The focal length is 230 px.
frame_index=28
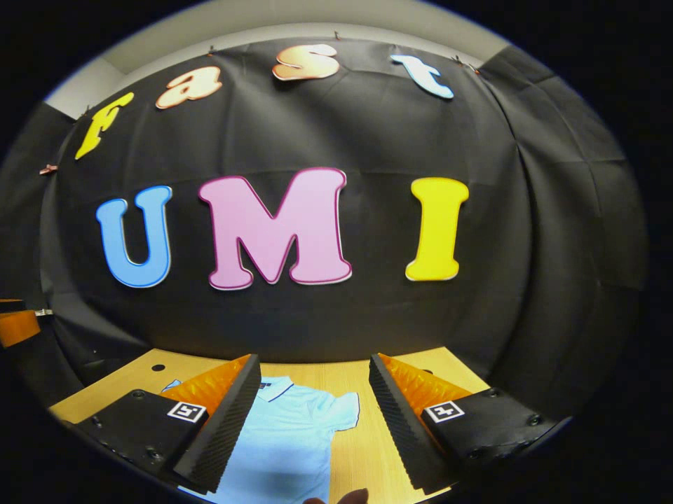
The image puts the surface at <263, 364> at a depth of 0.600m.
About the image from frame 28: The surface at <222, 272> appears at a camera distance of 0.495m.
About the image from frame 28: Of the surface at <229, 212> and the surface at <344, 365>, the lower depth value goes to the surface at <229, 212>.
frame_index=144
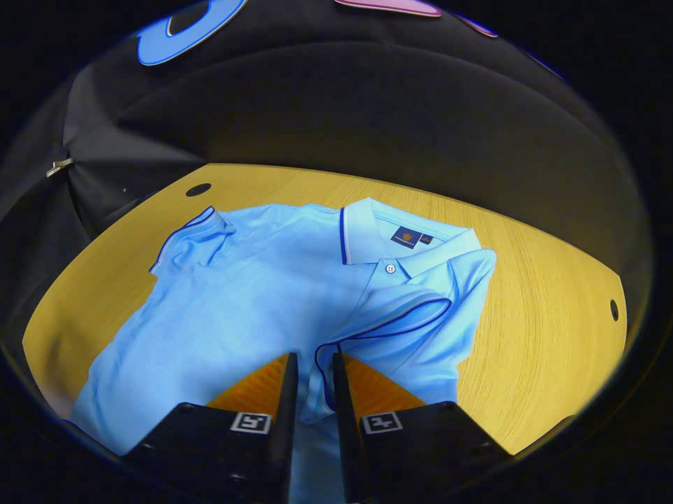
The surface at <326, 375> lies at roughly 0.128m from the camera.
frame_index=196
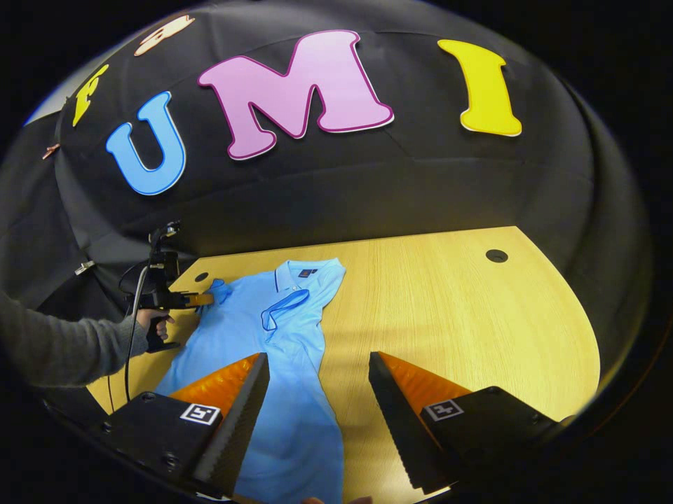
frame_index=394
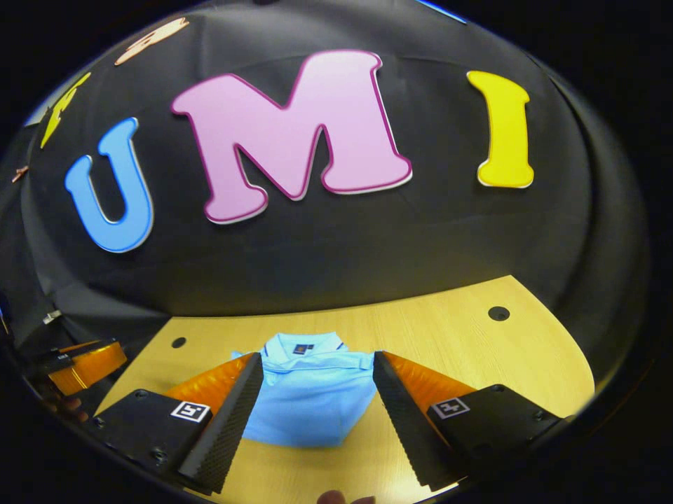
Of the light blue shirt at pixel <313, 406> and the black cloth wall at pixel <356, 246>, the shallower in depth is the light blue shirt.
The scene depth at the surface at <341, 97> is 0.265m.
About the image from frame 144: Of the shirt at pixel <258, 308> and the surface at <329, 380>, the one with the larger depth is the shirt at pixel <258, 308>.
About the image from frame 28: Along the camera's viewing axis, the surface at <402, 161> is 0.526m out.
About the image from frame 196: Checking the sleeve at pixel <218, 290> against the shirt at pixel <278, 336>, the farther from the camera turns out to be the sleeve.
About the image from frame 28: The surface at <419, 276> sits 0.581m from the camera.
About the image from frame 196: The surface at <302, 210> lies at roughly 0.539m from the camera.
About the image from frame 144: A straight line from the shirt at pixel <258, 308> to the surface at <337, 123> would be 0.278m long.
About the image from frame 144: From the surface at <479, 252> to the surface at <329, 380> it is 0.201m.
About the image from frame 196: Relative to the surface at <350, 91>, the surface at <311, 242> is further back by 0.299m.
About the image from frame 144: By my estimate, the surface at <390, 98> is 0.200m from the camera.
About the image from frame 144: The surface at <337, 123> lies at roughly 0.262m from the camera.
